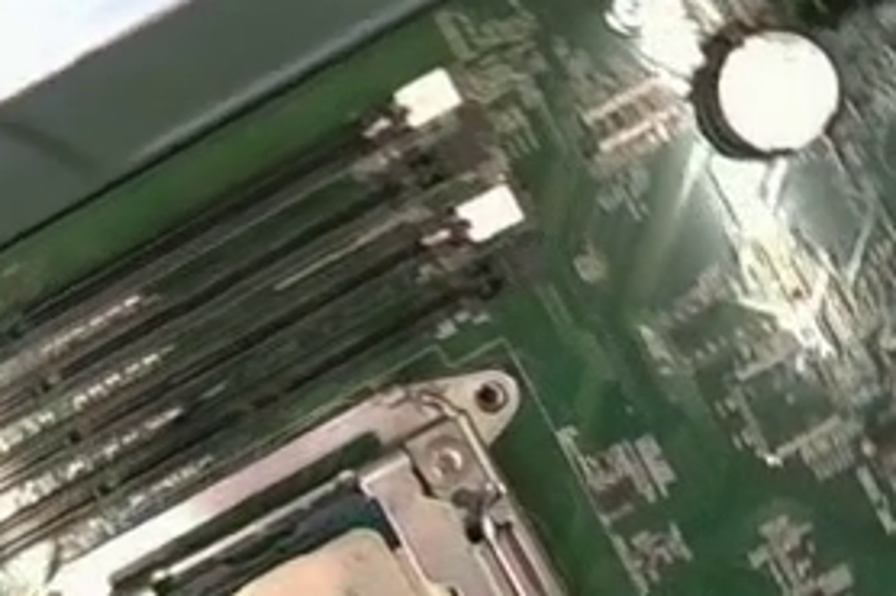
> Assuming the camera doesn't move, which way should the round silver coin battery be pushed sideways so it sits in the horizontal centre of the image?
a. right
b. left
b
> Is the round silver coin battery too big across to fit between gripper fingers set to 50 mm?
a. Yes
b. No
b
